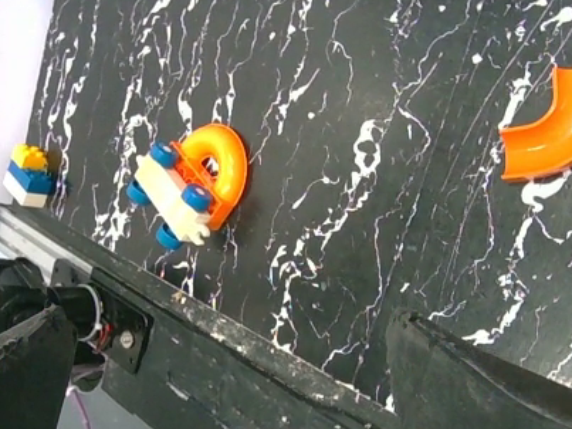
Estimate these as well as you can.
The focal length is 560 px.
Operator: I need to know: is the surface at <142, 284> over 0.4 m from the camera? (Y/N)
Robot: Y.
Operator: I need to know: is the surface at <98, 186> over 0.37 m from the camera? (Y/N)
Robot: Y.
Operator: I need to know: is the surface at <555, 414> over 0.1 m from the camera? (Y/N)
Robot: N.
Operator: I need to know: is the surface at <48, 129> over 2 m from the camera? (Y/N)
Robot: N.
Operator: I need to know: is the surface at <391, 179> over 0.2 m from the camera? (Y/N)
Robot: Y.
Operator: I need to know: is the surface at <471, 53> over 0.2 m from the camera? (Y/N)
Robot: Y.
